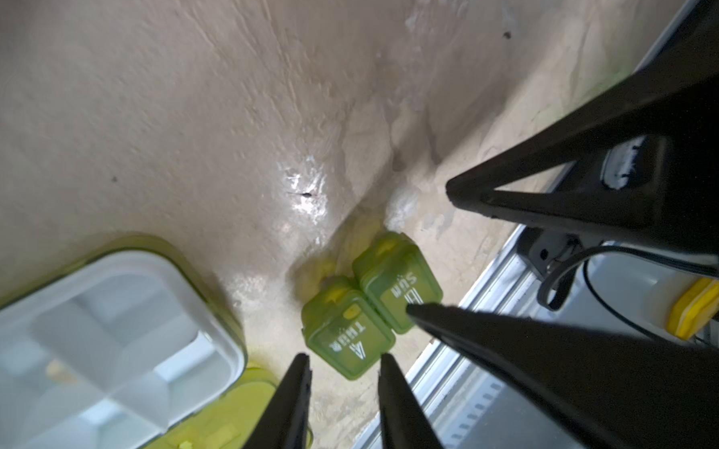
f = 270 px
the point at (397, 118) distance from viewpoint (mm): 112
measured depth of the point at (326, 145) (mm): 102
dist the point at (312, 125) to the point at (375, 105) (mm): 27
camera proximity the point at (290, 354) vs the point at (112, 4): point at (112, 4)
